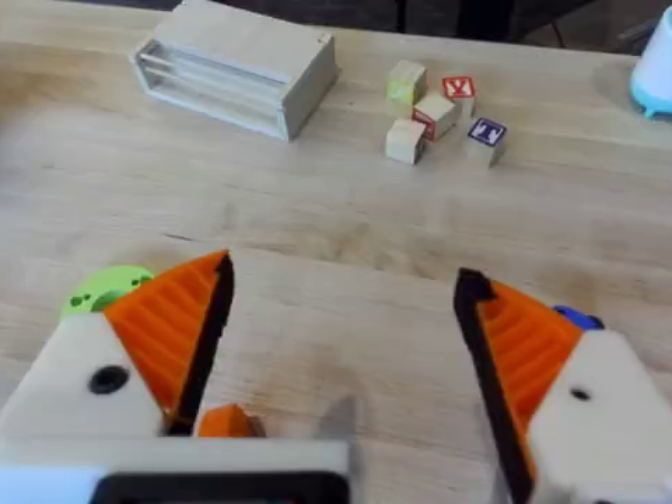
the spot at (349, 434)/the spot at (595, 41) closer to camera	the spot at (349, 434)
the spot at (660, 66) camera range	0.464 m
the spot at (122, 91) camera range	0.577 m
